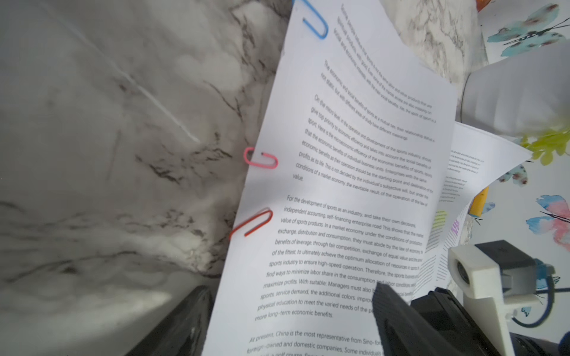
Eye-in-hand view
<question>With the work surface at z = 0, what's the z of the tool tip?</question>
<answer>0.9 inches</answer>
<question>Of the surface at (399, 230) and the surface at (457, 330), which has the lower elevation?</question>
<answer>the surface at (399, 230)</answer>
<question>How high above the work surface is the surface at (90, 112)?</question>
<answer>0.0 inches</answer>
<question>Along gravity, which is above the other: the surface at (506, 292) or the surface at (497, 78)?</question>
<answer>the surface at (506, 292)</answer>
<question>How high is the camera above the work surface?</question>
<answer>3.5 inches</answer>
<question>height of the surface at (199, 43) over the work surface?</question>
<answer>0.0 inches</answer>
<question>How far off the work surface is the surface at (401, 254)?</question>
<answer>1.0 inches</answer>
